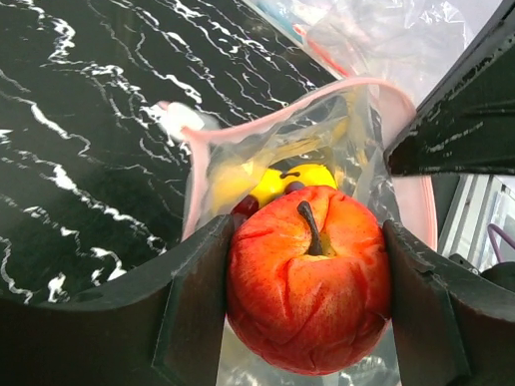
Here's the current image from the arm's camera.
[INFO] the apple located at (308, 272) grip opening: 4 cm.
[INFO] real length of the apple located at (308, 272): 6 cm.
